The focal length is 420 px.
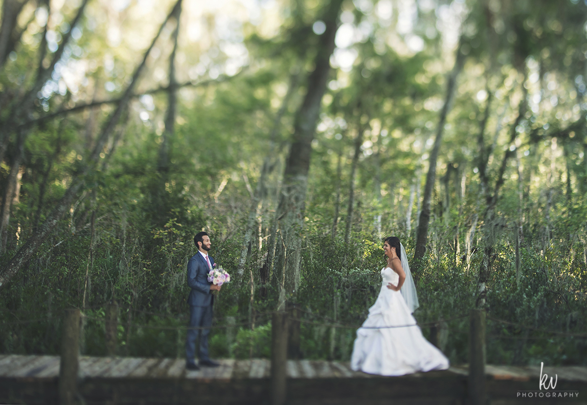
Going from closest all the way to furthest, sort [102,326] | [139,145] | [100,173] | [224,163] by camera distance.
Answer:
[102,326]
[100,173]
[224,163]
[139,145]

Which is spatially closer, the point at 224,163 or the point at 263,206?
the point at 263,206

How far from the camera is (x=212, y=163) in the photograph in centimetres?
1102

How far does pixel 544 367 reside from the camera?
17.7ft

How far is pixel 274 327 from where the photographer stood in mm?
4762

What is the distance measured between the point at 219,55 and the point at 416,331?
50.2ft

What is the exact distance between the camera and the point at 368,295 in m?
6.93

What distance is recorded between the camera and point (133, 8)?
1744 cm

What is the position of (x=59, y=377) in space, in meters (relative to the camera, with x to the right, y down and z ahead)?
(-2.56, 1.91, 4.56)

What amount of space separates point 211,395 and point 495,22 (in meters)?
11.8

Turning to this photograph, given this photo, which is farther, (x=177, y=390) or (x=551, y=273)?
(x=551, y=273)

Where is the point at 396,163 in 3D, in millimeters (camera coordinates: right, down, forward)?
(2826, -1056, 11383)

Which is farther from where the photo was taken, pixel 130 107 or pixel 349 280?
pixel 130 107

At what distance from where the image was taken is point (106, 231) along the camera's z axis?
7.93 metres

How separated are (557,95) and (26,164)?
12820 millimetres

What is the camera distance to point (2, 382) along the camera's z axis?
4.66 metres

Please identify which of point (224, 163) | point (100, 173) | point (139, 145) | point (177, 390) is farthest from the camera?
point (139, 145)

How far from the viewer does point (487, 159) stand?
30.7 feet

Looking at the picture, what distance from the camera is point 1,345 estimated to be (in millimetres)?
6234

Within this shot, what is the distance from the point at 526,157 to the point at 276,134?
7.01m

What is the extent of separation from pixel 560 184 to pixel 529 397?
4.97 meters

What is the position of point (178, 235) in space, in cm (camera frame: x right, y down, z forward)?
(-214, 61, 774)

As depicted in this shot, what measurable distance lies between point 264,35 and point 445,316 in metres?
11.5
